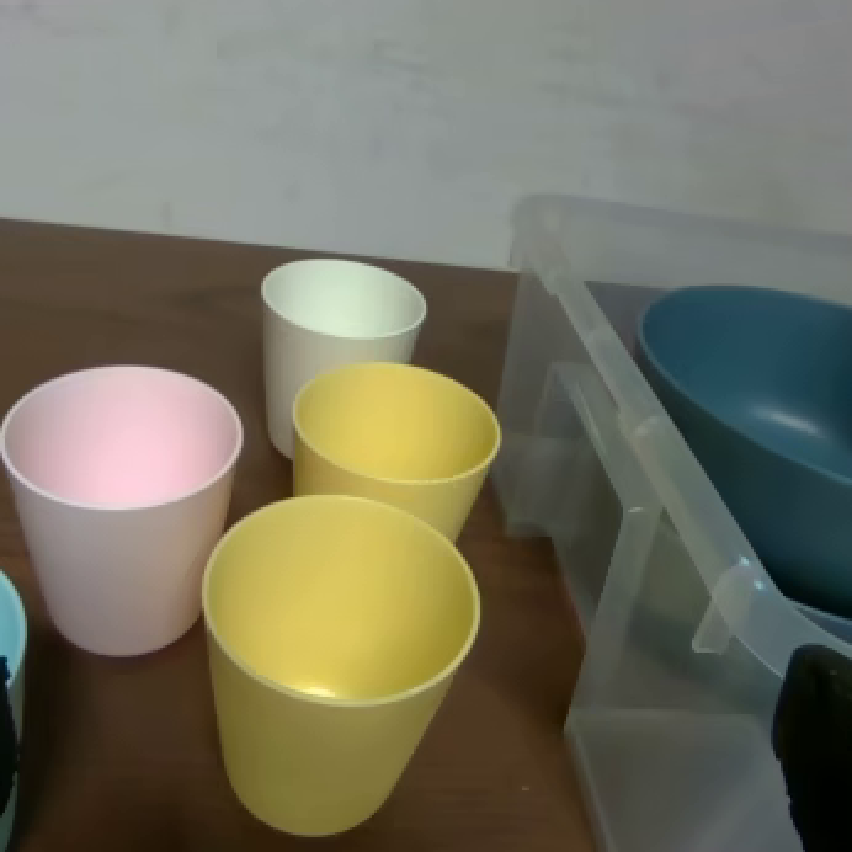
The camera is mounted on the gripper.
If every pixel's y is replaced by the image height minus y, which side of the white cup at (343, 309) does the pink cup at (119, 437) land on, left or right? Left.
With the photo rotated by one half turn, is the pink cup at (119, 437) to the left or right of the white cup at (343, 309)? Right.
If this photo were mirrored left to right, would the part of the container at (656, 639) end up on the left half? Yes.
